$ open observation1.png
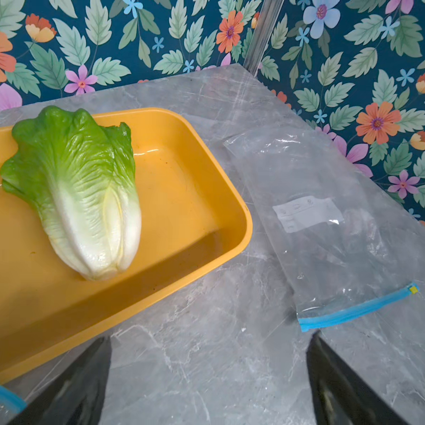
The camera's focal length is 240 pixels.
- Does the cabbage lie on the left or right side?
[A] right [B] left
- [B]
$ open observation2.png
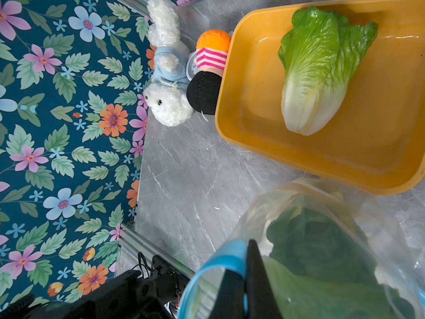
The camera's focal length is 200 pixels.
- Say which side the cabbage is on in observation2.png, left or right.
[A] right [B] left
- [A]
